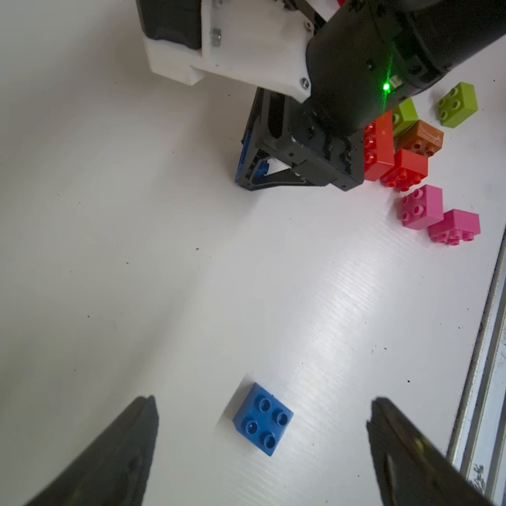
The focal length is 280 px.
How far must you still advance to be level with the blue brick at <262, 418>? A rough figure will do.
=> For the fingertips to be even with the blue brick at <262, 418>, the arm must advance 0.07 metres.
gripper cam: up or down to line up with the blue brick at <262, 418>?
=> To line up on the blue brick at <262, 418>, the camera view shows the gripper should go down.
